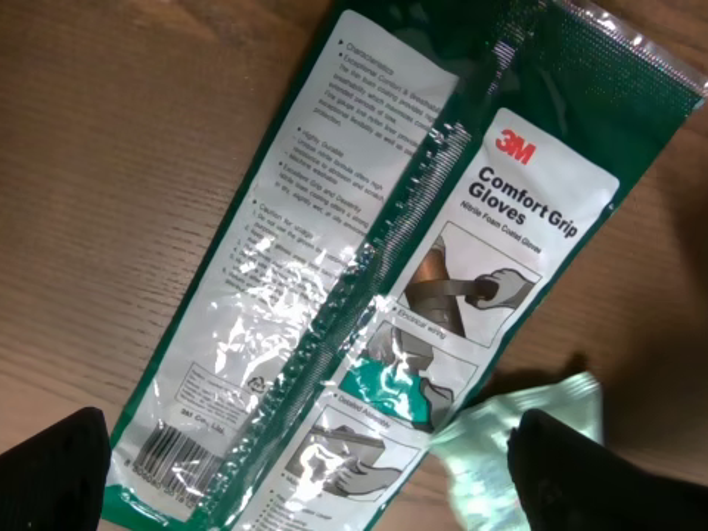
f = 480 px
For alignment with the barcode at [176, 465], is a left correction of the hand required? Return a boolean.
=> true
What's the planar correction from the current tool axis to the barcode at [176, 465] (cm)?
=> left 6.5 centimetres / down 12.4 centimetres
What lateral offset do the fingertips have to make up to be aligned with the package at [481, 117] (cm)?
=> right 6.6 centimetres
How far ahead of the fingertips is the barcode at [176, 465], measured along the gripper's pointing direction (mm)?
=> around 101 millimetres
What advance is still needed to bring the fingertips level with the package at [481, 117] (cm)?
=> around 11.5 centimetres
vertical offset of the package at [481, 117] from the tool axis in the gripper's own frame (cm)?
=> up 4.4 centimetres
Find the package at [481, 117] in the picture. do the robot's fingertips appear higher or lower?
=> lower
